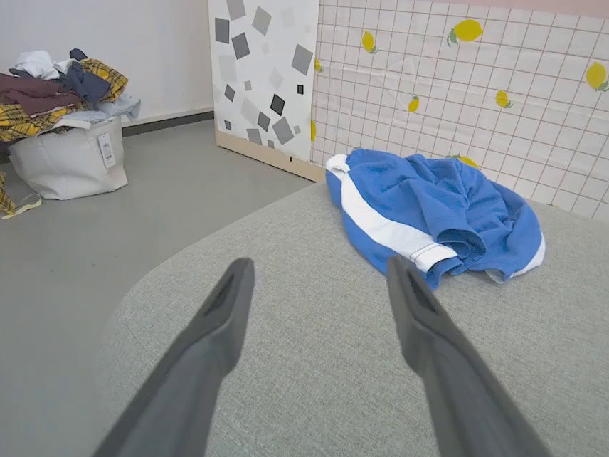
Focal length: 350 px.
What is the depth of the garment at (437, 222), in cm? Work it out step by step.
Real size ≈ 19.9 cm
Opposite edges: (341, 213), (542, 233)
Size in pixels = √((542 − 341)² + (233 − 213)²) = 202 px
Distance from the camera = focal length × real size ÷ size in pixels = 350 × 19.9 ÷ 202 = 34.5 cm
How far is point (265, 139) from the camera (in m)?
1.407
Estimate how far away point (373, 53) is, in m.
1.010
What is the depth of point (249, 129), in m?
1.437
